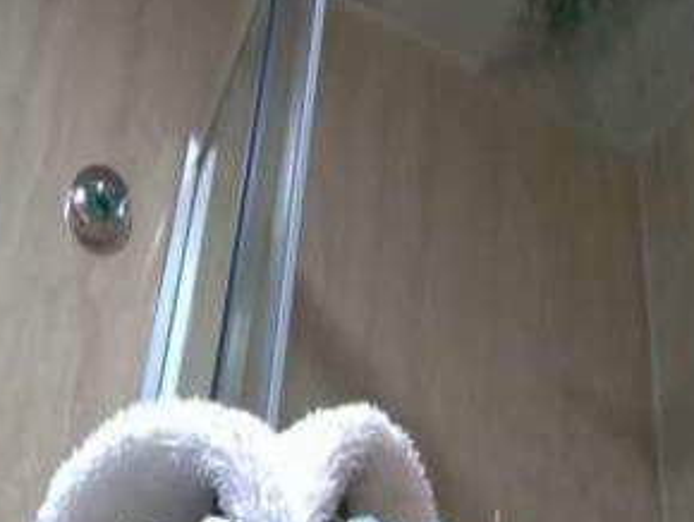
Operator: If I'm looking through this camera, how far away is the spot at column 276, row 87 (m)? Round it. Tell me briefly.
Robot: Looks like 0.8 metres.
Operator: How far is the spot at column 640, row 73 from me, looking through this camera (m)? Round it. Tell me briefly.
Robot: Roughly 1.5 metres from the viewpoint.
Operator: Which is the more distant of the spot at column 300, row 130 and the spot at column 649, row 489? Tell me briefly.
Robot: The spot at column 649, row 489 is further away.
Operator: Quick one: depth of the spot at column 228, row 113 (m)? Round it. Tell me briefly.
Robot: Its depth is about 1.1 metres.
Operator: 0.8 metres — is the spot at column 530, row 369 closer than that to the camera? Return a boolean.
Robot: False
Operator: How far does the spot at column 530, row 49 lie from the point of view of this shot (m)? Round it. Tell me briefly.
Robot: Maybe 1.5 metres.
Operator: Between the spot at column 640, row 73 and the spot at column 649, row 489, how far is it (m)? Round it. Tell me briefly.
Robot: I get 0.6 metres.
